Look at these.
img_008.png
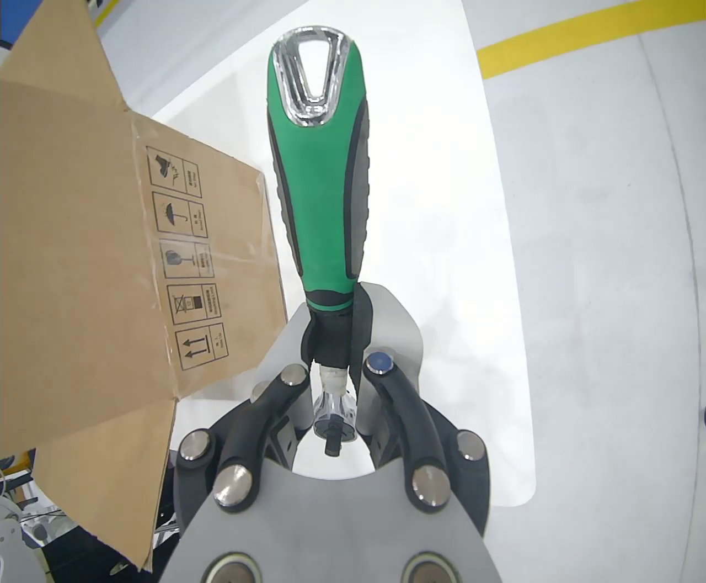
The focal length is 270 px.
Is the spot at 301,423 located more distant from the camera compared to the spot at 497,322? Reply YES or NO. NO
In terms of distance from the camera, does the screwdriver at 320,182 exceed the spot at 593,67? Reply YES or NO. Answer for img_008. NO
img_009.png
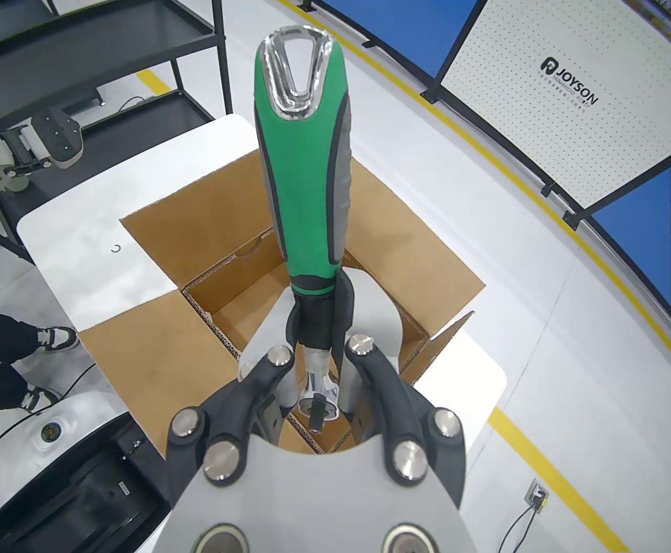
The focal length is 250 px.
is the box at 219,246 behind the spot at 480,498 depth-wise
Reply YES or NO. NO
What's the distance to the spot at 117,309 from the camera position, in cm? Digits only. 46.3
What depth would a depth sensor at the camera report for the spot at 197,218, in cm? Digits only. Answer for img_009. 31.3
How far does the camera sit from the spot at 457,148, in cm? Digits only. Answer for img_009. 184.3
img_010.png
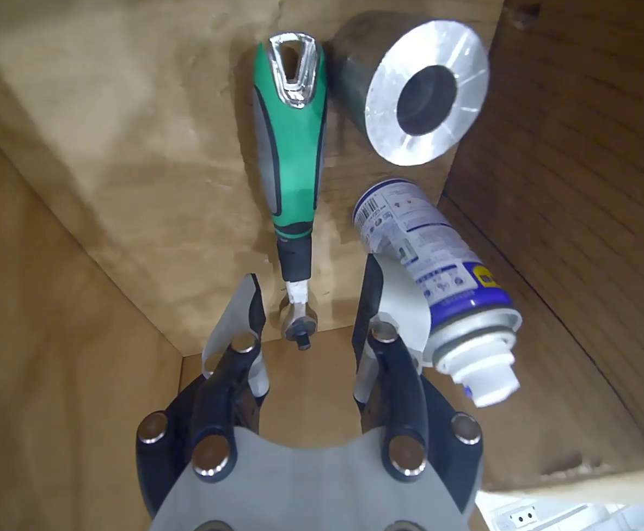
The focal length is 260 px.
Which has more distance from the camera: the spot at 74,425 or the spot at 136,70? spot at 74,425
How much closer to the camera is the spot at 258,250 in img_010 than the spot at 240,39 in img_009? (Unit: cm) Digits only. 163.5
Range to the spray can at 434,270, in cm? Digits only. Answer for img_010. 10.8
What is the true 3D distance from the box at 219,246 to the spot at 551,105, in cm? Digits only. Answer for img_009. 229.7
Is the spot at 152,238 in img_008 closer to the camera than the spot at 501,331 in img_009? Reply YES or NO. YES
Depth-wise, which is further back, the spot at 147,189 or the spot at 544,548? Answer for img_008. spot at 544,548
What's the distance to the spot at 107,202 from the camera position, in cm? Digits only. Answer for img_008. 18.4
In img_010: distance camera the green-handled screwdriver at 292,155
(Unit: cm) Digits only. 10.6
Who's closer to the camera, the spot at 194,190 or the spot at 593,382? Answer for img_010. spot at 593,382
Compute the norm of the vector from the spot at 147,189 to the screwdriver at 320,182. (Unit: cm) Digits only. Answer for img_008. 20.8
